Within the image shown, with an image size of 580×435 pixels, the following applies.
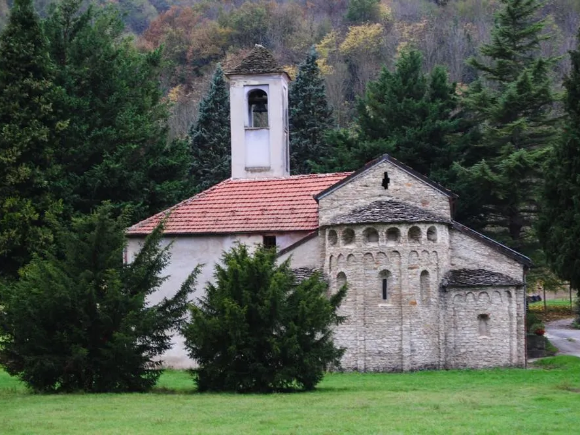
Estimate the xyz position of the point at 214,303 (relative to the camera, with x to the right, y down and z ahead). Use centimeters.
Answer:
(-178, 203, 2566)

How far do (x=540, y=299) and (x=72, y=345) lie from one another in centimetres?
5158

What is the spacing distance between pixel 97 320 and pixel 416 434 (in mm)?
10374

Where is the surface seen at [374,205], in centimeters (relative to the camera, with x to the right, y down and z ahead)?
(259, -36, 3351)

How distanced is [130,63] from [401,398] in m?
28.8

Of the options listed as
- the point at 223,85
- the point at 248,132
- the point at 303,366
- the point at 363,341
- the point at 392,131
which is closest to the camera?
the point at 303,366

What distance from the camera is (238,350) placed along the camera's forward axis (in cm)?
2517

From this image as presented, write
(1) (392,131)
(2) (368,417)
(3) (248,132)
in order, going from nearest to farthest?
(2) (368,417)
(3) (248,132)
(1) (392,131)

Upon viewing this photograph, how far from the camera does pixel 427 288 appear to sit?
3318 cm

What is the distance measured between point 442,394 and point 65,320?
8.86 metres

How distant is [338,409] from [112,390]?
6.63m

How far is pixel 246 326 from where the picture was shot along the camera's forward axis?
25.1 metres

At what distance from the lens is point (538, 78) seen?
46288 millimetres

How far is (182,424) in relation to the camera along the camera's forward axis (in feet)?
62.1

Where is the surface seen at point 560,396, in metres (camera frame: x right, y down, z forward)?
(5.86, 3.89, 23.64)

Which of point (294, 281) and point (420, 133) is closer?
point (294, 281)

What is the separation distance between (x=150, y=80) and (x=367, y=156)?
35.2ft

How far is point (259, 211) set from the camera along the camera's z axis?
1456 inches

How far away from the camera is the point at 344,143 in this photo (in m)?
49.5

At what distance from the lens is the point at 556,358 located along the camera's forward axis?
3552cm

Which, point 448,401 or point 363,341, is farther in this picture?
point 363,341

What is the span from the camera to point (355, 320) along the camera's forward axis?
33.0 metres

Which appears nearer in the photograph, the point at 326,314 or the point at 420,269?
the point at 326,314
